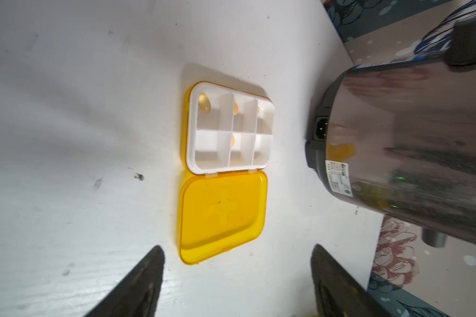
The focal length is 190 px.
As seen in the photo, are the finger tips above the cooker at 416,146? No.
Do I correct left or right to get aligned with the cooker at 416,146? Right.
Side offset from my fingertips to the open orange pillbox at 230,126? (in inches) 0.2 in to the left.
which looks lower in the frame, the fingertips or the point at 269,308 The point at 269,308.
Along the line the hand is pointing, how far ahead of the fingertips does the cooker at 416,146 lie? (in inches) Roughly 3.4 in.
